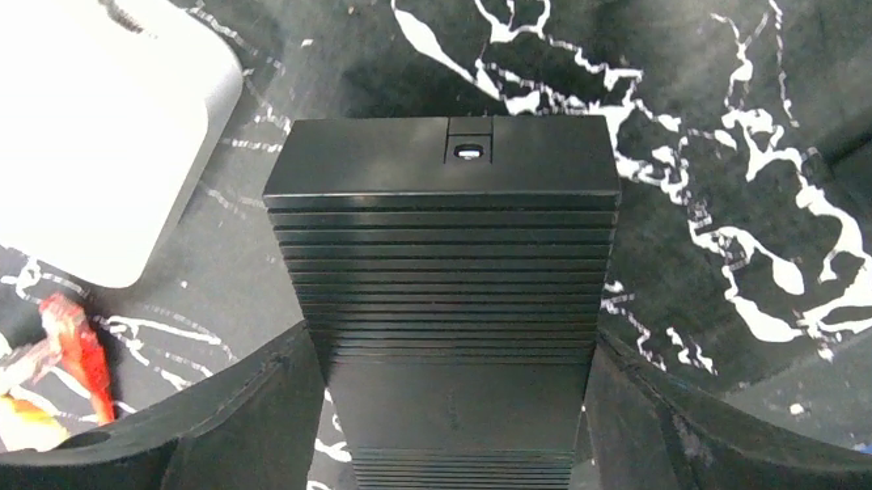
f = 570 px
Operator: From fingertips to the flat black ribbed box at column 448, row 253, what's the distance?
Robot: 4.5 centimeters.
Operator: Quick sanity check: is the red connector closer than 8 centimeters to the end effector tips? Yes or no?
Robot: No.
Operator: how far left-right is the white-grey rounded box at column 49, row 121 relative to the hand
Robot: Left by 8.4 centimeters.
